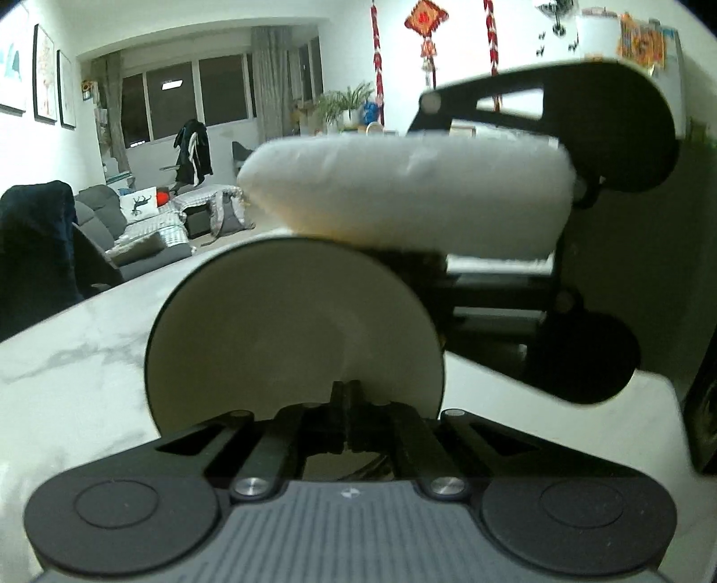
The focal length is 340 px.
<question>What's the distance to pixel (212, 144) from the camera position, in centimetres? Reply in plain English.</question>
<answer>About 401 cm.</answer>
<question>Estimate depth: pixel (185, 213). Give it in centimetres. Reply in plain English.</question>
<answer>Approximately 278 cm.</answer>
<question>depth of pixel (134, 318)
Give it in centimetres. Reply in plain English.</question>
<answer>The camera is 31 cm from pixel (134, 318).</answer>
<question>Depth estimate for pixel (71, 309), please. Give it in centimetres. Reply in plain English.</question>
<answer>Pixel (71, 309) sits about 34 cm away.</answer>
<question>Camera distance of pixel (284, 86), in centimetres? Reply in plain English.</question>
<answer>I'd say 406 cm.</answer>
